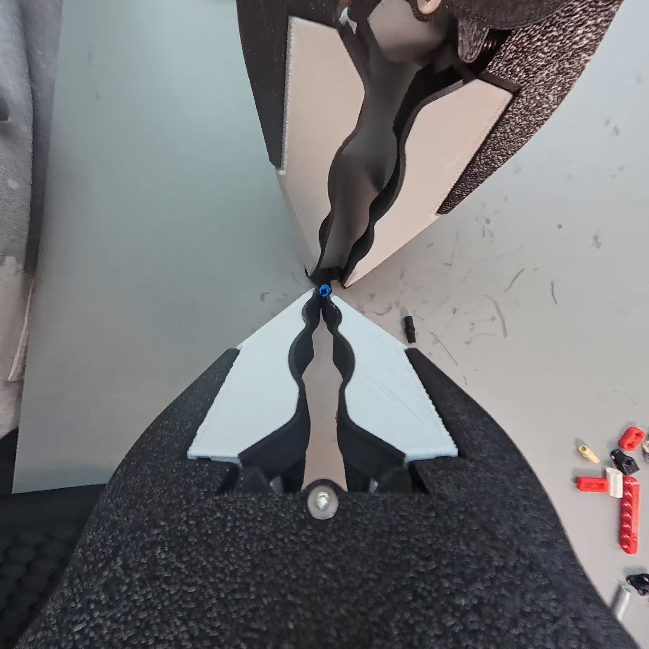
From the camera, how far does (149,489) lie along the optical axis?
57 mm

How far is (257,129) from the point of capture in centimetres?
15.2

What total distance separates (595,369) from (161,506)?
23.0cm

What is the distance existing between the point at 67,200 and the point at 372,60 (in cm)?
18.7

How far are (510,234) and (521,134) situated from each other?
84mm

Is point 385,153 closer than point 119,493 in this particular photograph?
No

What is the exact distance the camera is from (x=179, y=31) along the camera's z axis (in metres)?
0.145

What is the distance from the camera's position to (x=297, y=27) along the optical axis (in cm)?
7.4

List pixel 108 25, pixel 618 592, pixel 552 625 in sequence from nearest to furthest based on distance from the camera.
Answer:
1. pixel 552 625
2. pixel 108 25
3. pixel 618 592

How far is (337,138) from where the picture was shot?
0.095 meters

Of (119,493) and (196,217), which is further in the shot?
(196,217)

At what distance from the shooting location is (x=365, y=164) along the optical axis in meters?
0.154

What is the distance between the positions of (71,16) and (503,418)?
0.331 m

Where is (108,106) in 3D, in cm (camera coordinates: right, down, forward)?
(-11.8, -11.9, 15.2)

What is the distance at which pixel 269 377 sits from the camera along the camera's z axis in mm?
84

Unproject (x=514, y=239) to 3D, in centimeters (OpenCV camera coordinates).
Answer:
(10.9, -4.9, 15.9)

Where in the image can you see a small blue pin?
[324, 289]

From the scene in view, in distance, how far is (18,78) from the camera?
0.436ft
